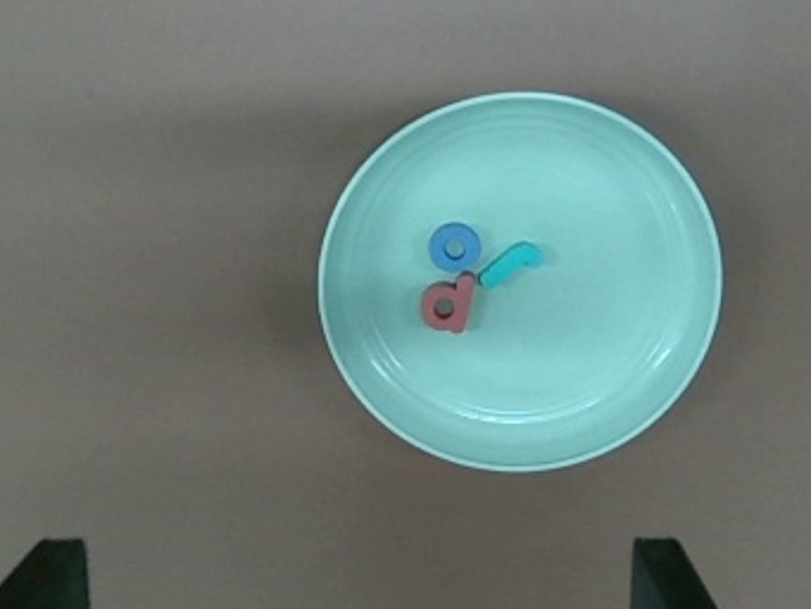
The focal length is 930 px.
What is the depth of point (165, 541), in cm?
52.4
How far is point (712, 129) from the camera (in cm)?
45.7
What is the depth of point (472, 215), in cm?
46.5
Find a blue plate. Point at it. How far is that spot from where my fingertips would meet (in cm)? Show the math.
Where the fingertips would meet: at (363, 558), depth: about 16.4 cm
Blue plate: at (574, 353), depth: about 48.2 cm
Forward = object depth - fingertip depth = 48.2 - 16.4 = 31.8 cm
Right of the fingertips: about 9.0 cm
Down from the fingertips: about 1.3 cm
Distance = sqrt(forward^2 + right^2 + down^2) = sqrt(31.8^2 + 9.0^2 + 1.3^2) = 33.1 cm
